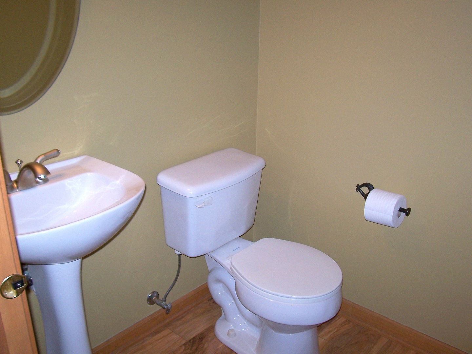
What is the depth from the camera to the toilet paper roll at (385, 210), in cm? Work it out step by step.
Opposite edges: (364, 204), (405, 214)
Actual span across the line of sight ~ 15.5 cm
Span in pixels = sqrt((405 - 364)**2 + (214 - 204)**2) = 42 px
Focal length ~ 460 px
Distance from the camera = focal length * actual span / span in pixels = 460 * 15.5 / 42 = 169.8 cm
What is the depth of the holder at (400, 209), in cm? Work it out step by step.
Opposite edges: (356, 184), (408, 216)
Actual span across the line of sight ~ 23.1 cm
Span in pixels = sqrt((408 - 356)**2 + (216 - 184)**2) = 61 px
Distance from the camera = focal length * actual span / span in pixels = 460 * 23.1 / 61 = 174.2 cm
